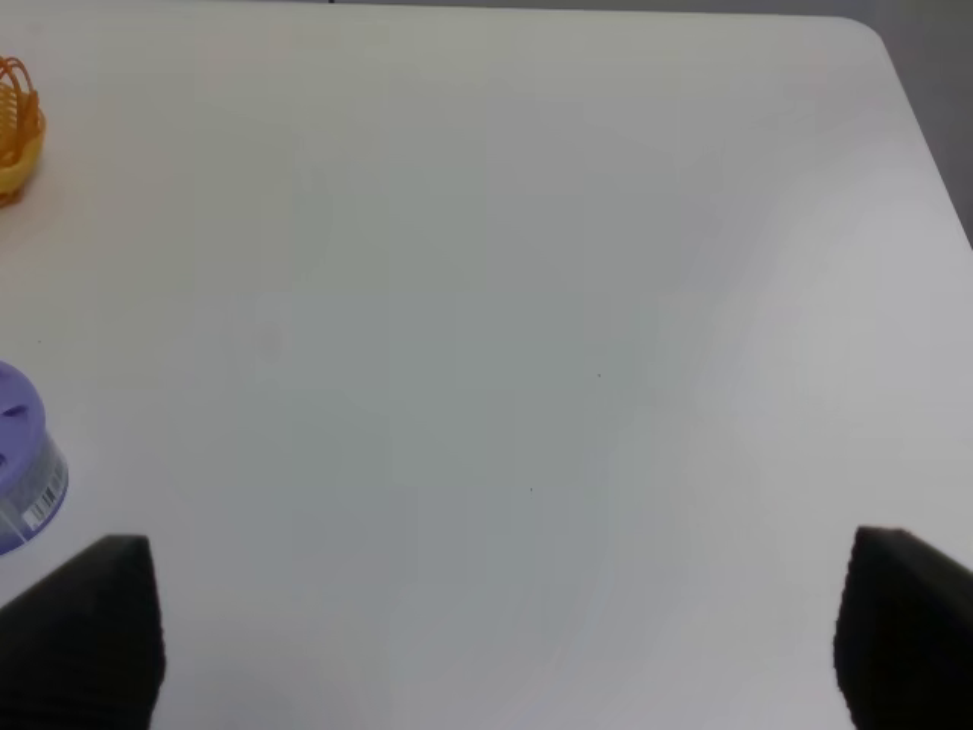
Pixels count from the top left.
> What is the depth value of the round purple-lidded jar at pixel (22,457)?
355 mm
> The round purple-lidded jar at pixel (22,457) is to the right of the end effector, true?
No
